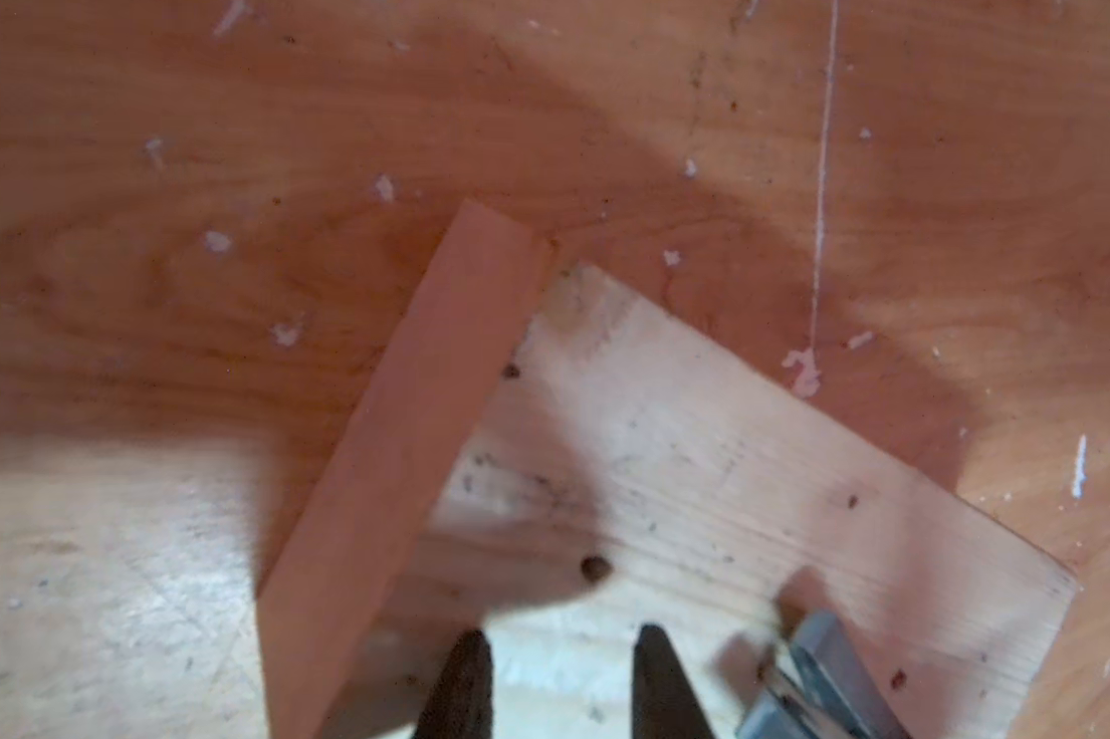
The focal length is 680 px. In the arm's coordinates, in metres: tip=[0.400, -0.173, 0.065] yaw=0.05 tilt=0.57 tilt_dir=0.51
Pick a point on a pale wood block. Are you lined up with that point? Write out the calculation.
Pale wood block: pixel (680, 428)
Going straight down, the gripper lands at: (535, 629)
Gap right in the picture ~ 0.025 m
Gap up in the picture ~ 0.025 m
Picture right, in the arm's axes = (cos(yaw), sin(yaw)) = (cos(0.05), sin(0.05)) = (0.999, 0.050)
Picture up, in the arm's axes = (-sin(yaw), cos(yaw)) = (-0.050, 0.999)
Move = gap right * picture right + gap up * picture up = 0.025 * (0.999, 0.050) + 0.025 * (-0.050, 0.999) = (0.024, 0.026) m
Goal = tip + move = (0.400, -0.173) + (0.024, 0.026) = (0.424, -0.147) m
Distance to move = sqrt(0.024**2 + 0.026**2) = 0.035 m
Lined up (within 0.02 m)? 0.035 >= 0.02, so no
